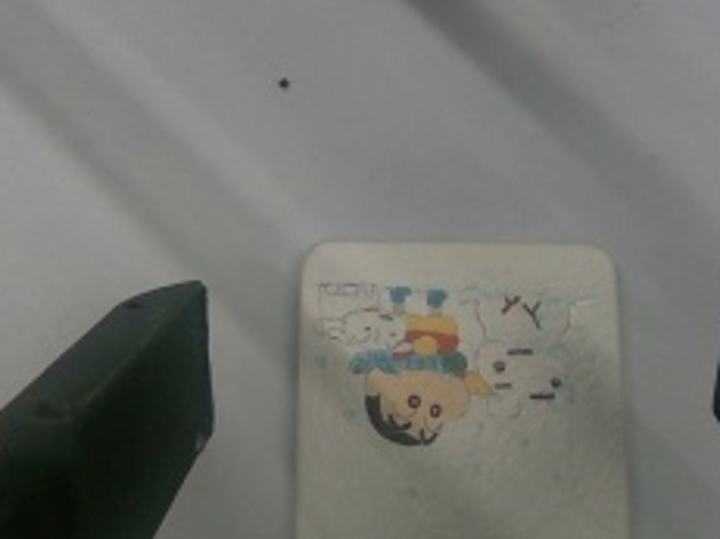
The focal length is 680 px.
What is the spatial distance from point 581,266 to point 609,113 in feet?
0.107

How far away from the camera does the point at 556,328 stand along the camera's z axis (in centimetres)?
12.4

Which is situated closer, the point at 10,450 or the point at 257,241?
the point at 10,450

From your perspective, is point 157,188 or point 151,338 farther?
point 157,188

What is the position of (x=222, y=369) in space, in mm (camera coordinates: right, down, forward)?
(-25, 18, 125)

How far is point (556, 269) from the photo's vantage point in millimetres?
126

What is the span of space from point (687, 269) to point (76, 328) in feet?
0.378

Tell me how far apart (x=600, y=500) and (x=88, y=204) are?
0.109 m

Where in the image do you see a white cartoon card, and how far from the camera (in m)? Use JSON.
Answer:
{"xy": [459, 409], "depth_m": 0.121}

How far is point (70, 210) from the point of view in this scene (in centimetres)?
13.0

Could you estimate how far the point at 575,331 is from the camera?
0.123 m

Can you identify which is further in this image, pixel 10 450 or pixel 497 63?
pixel 497 63

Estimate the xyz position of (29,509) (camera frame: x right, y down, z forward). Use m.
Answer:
(-0.030, 0.022, 0.064)

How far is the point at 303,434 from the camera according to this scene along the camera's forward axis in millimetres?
121

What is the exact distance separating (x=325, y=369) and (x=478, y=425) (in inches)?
1.15

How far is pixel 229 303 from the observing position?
0.417ft

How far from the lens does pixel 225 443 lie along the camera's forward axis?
123 millimetres

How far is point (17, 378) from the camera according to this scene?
0.408ft
